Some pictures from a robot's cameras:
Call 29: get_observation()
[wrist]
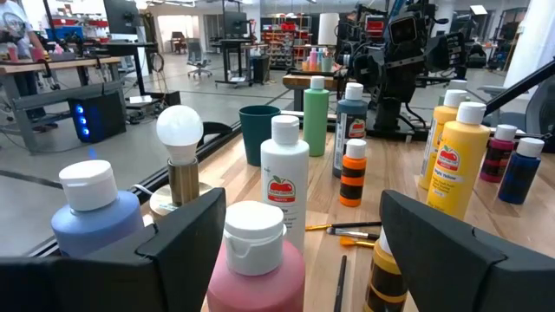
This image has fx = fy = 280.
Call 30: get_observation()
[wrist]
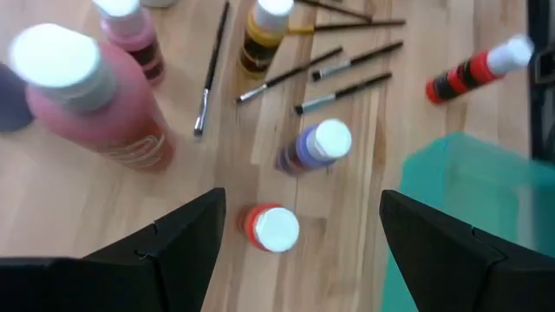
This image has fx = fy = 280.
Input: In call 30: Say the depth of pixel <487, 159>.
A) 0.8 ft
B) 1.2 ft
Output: B
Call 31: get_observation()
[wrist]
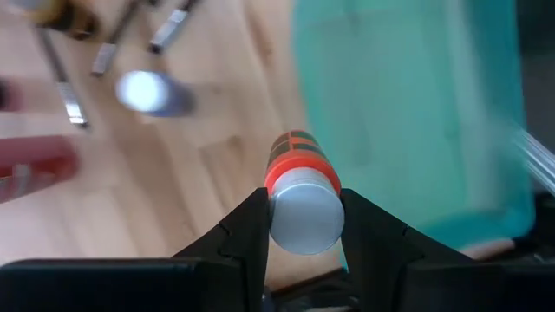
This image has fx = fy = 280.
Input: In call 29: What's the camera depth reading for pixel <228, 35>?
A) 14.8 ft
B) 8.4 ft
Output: A
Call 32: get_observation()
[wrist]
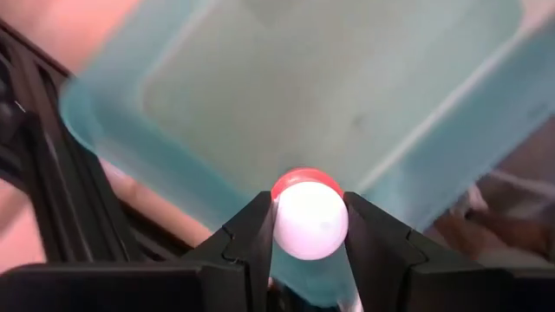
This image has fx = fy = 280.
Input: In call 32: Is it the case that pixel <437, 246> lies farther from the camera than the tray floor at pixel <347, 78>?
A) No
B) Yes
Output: A
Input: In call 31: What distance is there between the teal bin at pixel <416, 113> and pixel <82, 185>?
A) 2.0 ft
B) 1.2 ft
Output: B
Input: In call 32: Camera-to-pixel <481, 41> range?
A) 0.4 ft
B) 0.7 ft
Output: B
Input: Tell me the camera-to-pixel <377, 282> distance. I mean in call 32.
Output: 0.2 ft
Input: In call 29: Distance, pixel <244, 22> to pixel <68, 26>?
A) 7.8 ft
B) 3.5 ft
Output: A
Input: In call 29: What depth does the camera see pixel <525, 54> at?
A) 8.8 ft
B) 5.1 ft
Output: A
